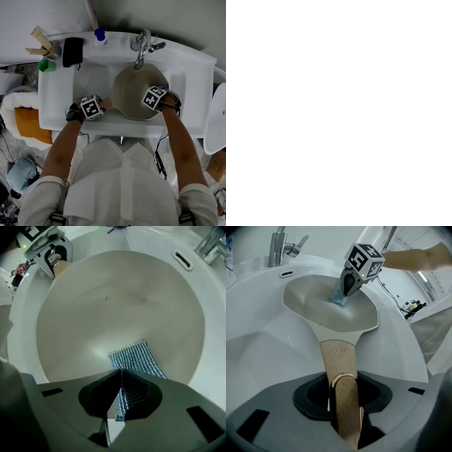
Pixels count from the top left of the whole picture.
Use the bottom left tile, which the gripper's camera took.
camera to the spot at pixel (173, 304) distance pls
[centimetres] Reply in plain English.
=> From the lens, the spot at pixel (173, 304) is about 9.7 centimetres away.
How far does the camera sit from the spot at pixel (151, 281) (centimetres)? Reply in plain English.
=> Looking through the camera, the spot at pixel (151, 281) is about 11.2 centimetres away.
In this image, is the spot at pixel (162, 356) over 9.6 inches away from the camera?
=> no
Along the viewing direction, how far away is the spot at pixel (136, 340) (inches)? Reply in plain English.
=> Seen from the camera, the spot at pixel (136, 340) lies at a depth of 4.9 inches.
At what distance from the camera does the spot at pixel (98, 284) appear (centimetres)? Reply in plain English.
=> Measured from the camera, the spot at pixel (98, 284) is 15.0 centimetres away.
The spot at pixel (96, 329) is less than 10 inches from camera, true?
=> yes
